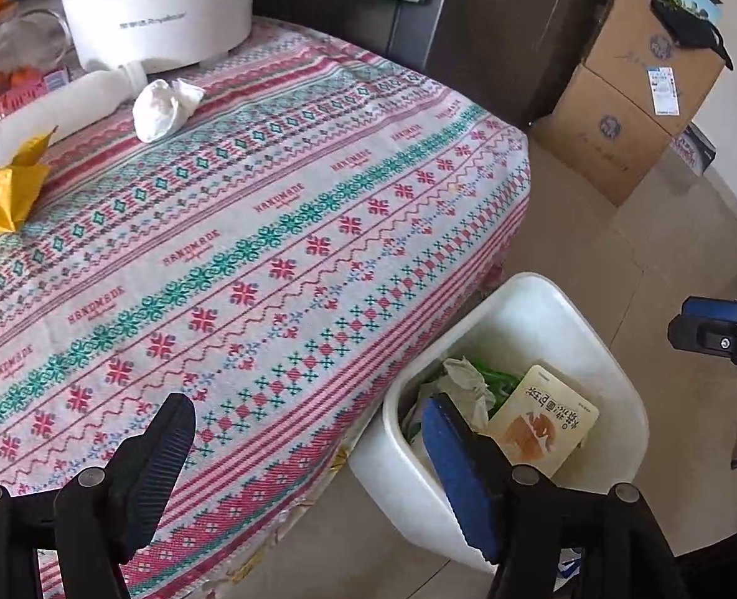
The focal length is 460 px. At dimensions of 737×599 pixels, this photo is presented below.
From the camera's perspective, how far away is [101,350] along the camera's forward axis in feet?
0.583

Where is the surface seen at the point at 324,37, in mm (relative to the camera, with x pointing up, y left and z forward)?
(347, 45, 425)

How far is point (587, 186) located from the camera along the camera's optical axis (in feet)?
3.316

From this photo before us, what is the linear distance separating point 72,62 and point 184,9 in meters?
0.209

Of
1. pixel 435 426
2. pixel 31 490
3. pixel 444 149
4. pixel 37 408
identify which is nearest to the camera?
pixel 435 426

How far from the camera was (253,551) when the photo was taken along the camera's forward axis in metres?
0.198

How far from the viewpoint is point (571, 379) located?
370mm

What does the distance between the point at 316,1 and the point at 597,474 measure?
77.4 cm

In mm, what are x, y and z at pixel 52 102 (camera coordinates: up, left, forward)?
(178, 268, 220)

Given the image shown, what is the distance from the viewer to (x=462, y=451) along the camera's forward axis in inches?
3.03

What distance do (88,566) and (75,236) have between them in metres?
0.251

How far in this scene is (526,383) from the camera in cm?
38.2

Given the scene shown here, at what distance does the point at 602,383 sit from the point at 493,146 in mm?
255

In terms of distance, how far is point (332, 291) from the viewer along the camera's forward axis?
231mm

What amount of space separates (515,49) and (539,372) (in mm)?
625

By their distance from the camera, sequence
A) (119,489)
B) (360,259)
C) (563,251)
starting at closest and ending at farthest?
(119,489) < (360,259) < (563,251)

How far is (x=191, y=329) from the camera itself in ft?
0.656

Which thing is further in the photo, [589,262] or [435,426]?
[589,262]

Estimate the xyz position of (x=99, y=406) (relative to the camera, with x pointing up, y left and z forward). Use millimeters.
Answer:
(-58, 140, 163)

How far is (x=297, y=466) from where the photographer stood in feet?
0.595

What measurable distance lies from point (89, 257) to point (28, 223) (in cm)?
8.0

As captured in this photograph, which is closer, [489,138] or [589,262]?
[489,138]

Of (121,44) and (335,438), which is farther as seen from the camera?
(121,44)
